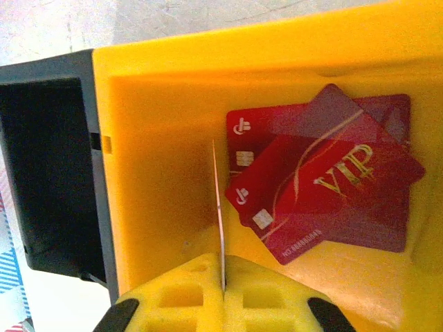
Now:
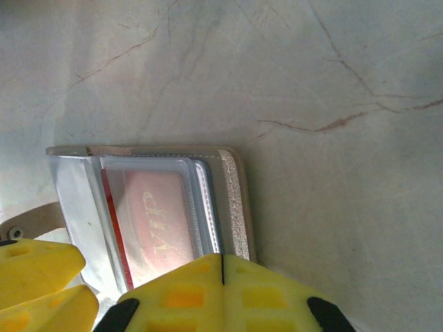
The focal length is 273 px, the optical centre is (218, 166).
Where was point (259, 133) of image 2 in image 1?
out of view
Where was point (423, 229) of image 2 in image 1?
out of view
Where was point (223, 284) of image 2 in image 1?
on the gripper
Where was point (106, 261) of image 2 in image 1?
out of view
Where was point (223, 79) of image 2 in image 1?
out of view
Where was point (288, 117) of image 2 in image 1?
out of view
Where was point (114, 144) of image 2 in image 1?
out of view
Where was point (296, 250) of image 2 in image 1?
out of view
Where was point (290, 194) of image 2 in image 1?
out of view
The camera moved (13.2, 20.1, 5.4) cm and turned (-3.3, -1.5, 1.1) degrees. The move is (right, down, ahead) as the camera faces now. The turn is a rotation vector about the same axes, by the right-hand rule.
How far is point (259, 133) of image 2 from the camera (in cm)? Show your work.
Same point in image 1: out of view, so can't triangulate
Depth by eye ≈ 8.6 cm
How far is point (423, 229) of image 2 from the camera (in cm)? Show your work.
Same point in image 1: out of view, so can't triangulate
Depth by eye ≈ 6.6 cm
